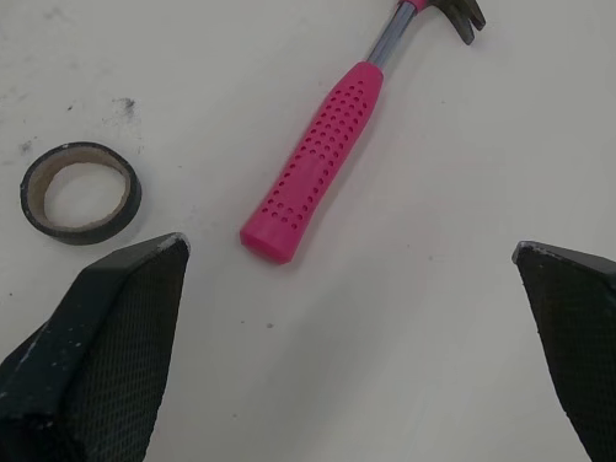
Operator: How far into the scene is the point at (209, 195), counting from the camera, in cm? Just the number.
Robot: 20.2
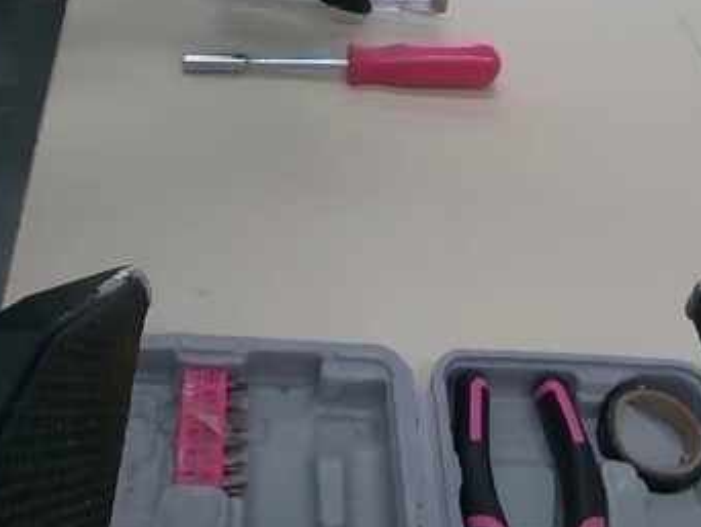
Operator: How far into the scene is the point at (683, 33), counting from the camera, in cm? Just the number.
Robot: 52.5
